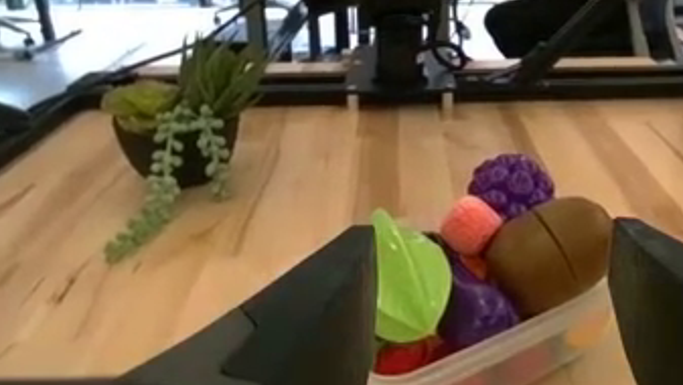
For the point at column 657, row 114 and the point at column 665, row 209, which is farther from the camera?

point at column 657, row 114

The point at column 588, row 232 closer than the point at column 361, row 181?

Yes

What's the distance from my viewpoint to the point at column 84, row 112? (Unit: m) A rough figure will do. Number only.

0.78

Tell me which of the point at column 635, row 211 and the point at column 272, row 92 is more distant from the lens.

point at column 272, row 92

